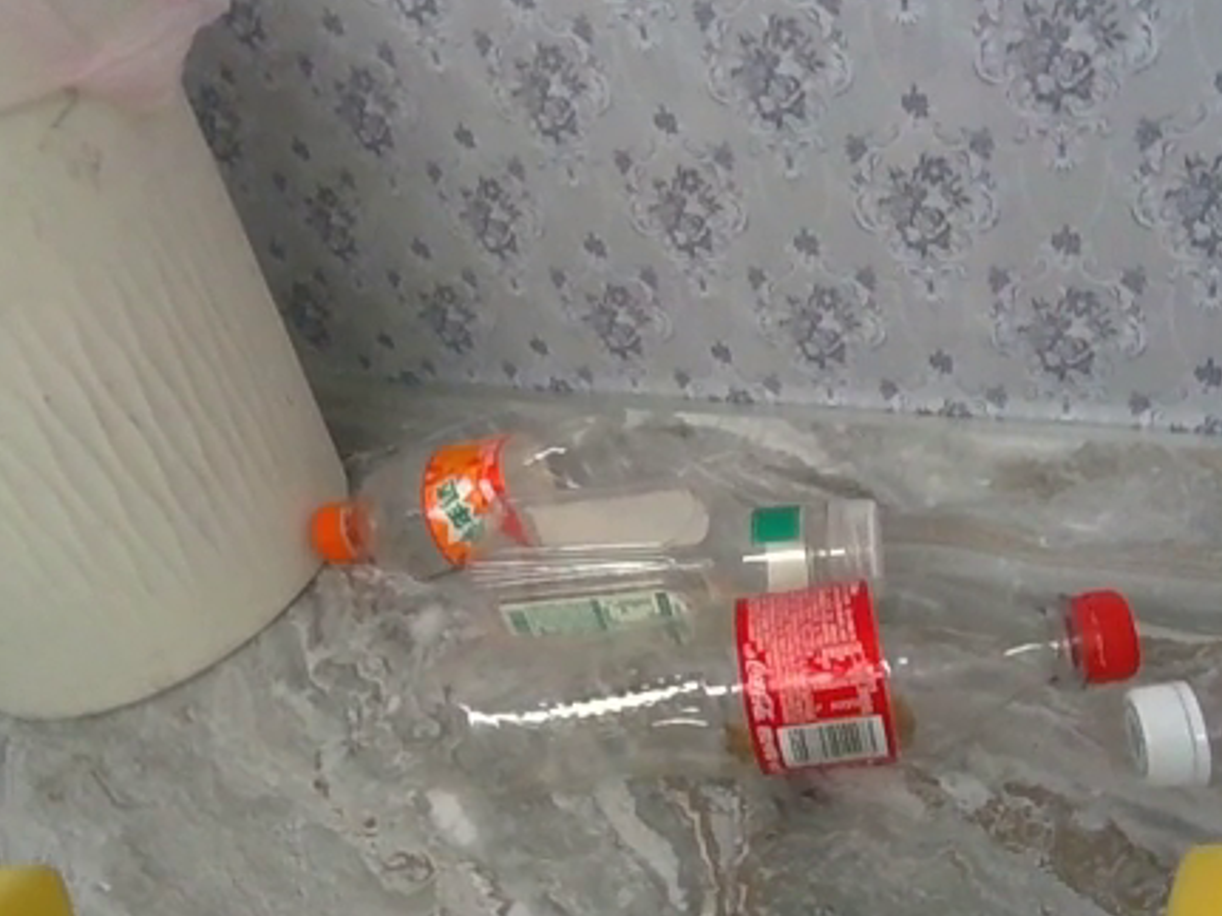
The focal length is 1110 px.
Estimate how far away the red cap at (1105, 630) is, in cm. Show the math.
True size ≈ 3.0 cm
Opposite edges: (1097, 589), (1115, 681)
Size in pixels = √((1115 - 1097)² + (681 - 589)²) = 94 px
Depth = focal length · true size / size in pixels = 1110 · 3.0 / 94 = 35.4 cm
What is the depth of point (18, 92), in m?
0.380
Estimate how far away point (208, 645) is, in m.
0.516
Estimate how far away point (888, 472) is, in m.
0.506
